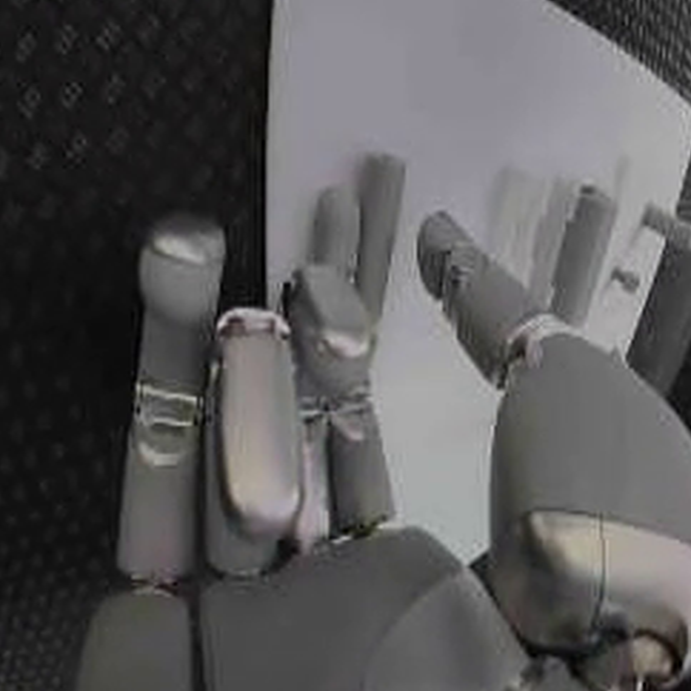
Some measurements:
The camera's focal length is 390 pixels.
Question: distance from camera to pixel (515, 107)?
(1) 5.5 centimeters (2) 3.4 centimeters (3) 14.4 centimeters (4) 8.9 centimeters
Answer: 3

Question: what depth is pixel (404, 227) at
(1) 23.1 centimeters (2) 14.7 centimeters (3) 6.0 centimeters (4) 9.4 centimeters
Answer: 2

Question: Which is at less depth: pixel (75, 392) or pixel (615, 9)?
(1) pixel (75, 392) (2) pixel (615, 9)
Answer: 1

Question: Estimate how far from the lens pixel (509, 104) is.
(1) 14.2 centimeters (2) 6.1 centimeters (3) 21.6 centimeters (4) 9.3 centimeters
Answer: 1

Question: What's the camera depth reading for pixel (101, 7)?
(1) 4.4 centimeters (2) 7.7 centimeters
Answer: 2

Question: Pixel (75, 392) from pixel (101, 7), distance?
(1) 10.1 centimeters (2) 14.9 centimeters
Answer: 1

